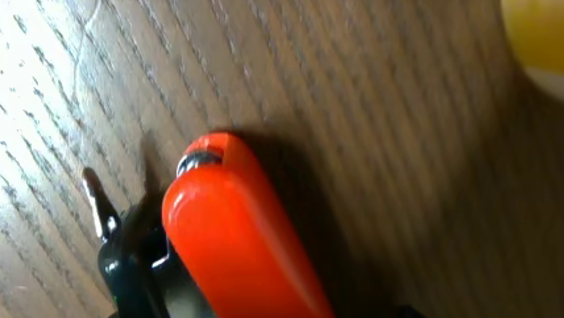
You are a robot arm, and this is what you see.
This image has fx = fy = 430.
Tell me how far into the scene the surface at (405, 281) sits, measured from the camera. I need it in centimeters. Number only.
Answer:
9.4
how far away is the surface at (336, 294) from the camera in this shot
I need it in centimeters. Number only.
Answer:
9.4
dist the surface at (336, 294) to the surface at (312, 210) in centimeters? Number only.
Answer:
2.1
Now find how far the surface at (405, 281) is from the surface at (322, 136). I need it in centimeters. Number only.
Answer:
3.8
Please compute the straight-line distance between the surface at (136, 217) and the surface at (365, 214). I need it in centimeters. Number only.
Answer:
4.5
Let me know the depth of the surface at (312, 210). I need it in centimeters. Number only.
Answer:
8.7
